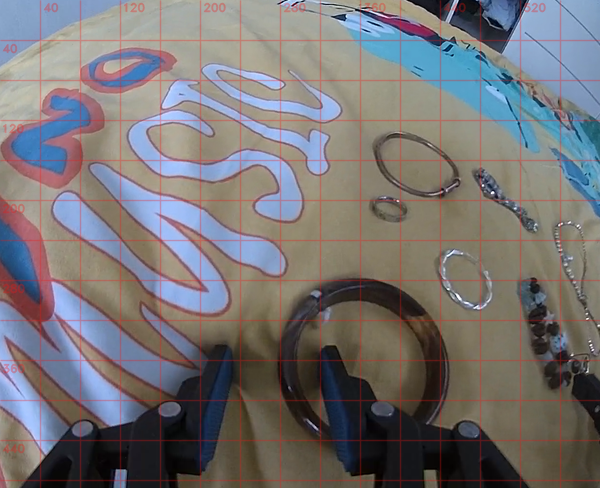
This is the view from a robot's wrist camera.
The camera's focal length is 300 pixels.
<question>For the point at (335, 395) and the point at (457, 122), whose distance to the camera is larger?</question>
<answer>Comparing how far the point at (335, 395) and the point at (457, 122) are from the camera, the farther is the point at (457, 122).</answer>
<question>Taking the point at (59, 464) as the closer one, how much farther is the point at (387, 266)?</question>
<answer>The camera's distance to the point at (387, 266) is greater than its distance to the point at (59, 464) by 9.8 centimeters.</answer>
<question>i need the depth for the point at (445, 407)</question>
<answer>The distance from the camera to the point at (445, 407) is 10.4 centimeters.</answer>
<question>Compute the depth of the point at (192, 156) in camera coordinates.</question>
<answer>From where the picture was taken, the point at (192, 156) is about 14.2 centimeters away.</answer>
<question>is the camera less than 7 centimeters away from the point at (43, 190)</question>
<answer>No</answer>
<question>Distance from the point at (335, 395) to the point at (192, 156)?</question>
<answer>The point at (192, 156) and the point at (335, 395) sit about 12.8 centimeters from each other.</answer>
